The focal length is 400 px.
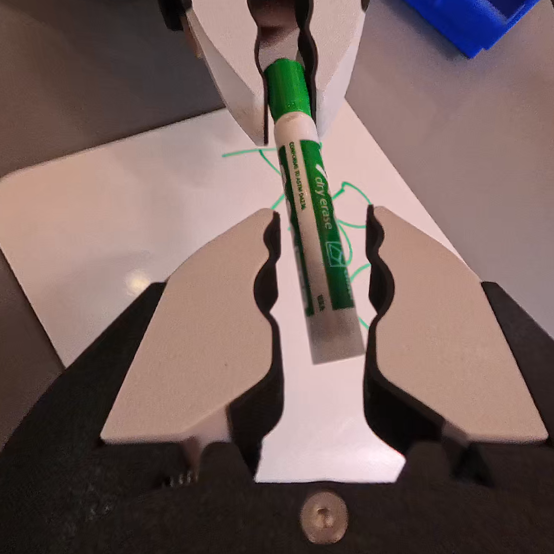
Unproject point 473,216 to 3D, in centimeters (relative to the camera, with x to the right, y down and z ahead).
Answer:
(15.2, -4.7, 28.2)

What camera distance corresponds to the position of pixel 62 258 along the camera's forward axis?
0.21 metres

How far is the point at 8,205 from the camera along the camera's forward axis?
0.21m

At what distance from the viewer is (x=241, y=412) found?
0.236ft

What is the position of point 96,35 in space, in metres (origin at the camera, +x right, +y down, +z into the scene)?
(-0.111, -0.154, 0.253)

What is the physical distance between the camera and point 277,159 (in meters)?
0.25

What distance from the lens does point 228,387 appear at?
0.241ft

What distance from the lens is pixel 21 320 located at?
196 mm

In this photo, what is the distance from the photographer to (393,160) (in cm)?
28.0

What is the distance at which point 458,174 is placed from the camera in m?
0.29

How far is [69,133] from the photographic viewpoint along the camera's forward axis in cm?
22.8

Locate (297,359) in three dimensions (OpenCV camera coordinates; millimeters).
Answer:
(13, 43, 218)
